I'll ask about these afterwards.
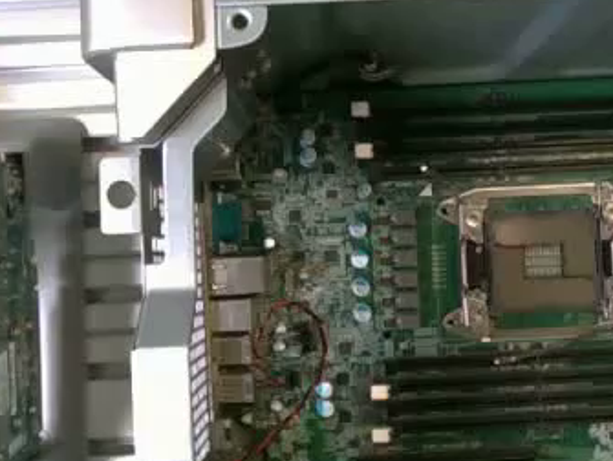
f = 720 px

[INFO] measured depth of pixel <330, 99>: 36.6 cm
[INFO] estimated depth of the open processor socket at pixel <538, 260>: 35.8 cm
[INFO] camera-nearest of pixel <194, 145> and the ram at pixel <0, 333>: pixel <194, 145>
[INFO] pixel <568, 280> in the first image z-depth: 35.6 cm
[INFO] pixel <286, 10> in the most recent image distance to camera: 22.4 cm
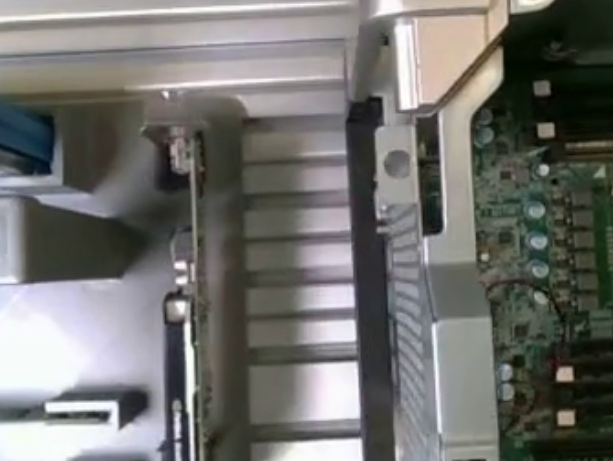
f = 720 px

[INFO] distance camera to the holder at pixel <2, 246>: 23.2 cm
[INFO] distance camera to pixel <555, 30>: 30.0 cm
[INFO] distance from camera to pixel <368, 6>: 21.4 cm
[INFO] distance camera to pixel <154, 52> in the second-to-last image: 21.8 cm
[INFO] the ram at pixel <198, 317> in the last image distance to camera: 29.8 cm
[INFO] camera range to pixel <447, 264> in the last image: 21.8 cm
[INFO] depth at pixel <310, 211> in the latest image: 37.8 cm
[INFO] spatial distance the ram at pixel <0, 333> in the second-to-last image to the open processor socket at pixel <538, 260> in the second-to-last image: 25.3 cm
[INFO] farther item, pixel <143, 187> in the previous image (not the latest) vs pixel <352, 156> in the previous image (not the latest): pixel <352, 156> in the previous image (not the latest)
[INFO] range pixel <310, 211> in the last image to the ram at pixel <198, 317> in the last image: 10.3 cm
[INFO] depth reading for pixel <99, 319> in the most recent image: 37.0 cm
